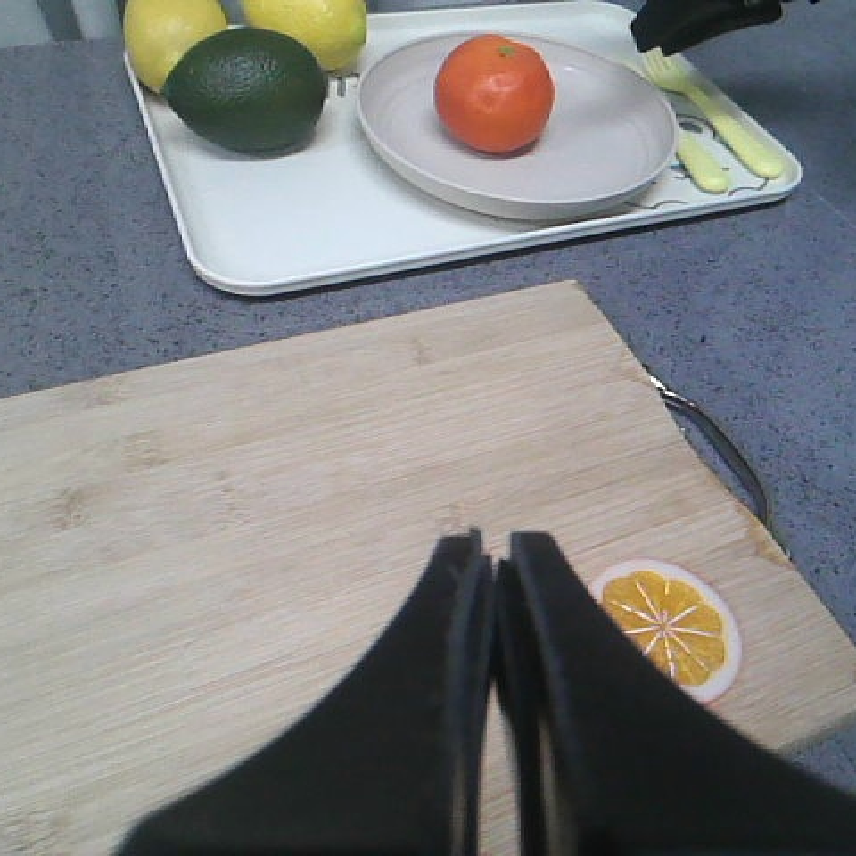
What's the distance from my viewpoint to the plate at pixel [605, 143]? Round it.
57 cm
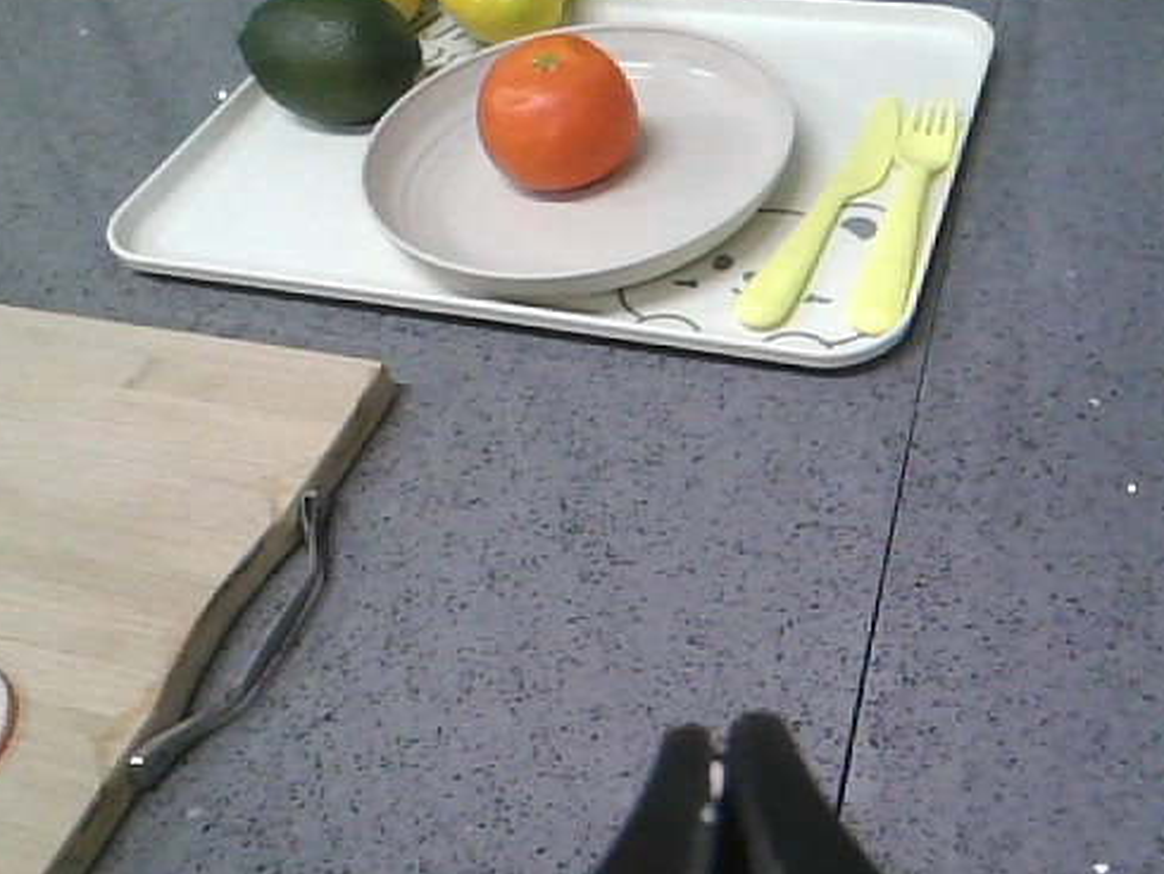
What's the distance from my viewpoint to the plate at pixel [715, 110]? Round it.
58 cm
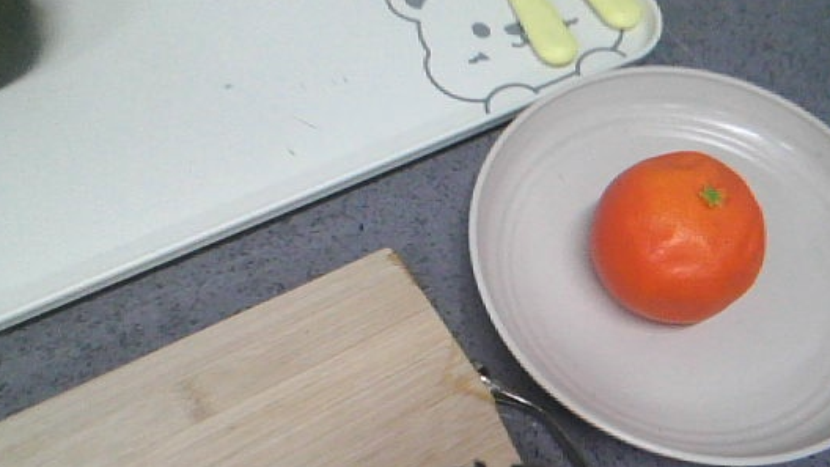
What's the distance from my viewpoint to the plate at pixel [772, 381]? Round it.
34 cm
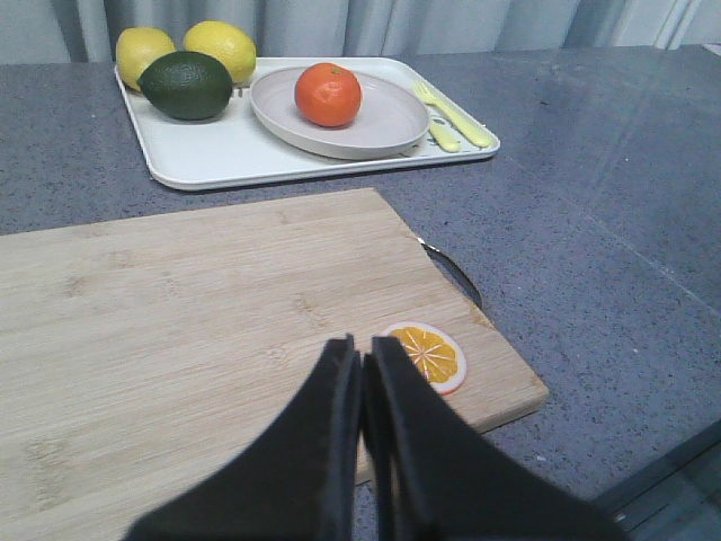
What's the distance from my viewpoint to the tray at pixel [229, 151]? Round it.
53 cm
